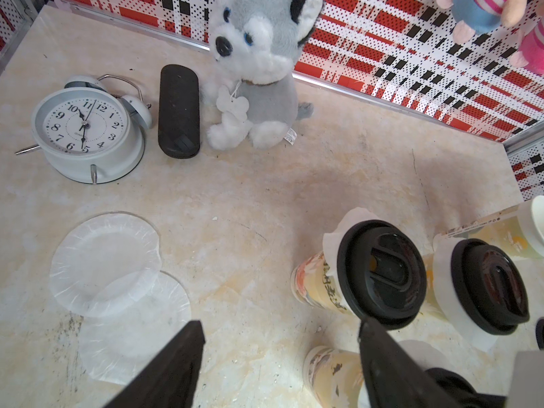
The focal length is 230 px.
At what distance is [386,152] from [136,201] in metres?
0.495

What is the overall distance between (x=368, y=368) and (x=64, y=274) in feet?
1.143

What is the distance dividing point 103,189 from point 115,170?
3.1 cm

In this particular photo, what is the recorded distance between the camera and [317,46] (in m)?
0.500

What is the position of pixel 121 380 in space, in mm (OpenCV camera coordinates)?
(-170, 187, 268)

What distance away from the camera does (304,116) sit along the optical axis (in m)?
0.438

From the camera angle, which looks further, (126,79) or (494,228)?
(126,79)

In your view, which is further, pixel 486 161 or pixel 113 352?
pixel 486 161

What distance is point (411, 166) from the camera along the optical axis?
514 millimetres

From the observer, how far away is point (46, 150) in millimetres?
279

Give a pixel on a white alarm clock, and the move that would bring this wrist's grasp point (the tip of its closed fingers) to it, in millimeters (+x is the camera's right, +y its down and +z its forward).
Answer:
(85,130), offset (-245, -139, 211)

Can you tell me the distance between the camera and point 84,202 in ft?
1.043

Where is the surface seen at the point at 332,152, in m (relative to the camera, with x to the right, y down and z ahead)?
(0.126, -0.098, 0.464)

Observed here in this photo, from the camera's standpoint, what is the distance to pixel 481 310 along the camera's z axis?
8.29 inches

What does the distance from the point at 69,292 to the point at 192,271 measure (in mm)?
135

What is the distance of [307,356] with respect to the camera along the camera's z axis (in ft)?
1.058

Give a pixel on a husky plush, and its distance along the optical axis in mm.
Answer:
[254,70], 276 mm

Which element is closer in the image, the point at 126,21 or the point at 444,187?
the point at 126,21

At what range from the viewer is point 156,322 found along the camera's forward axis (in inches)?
11.59

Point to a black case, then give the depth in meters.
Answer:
(179, 109), 0.360 meters
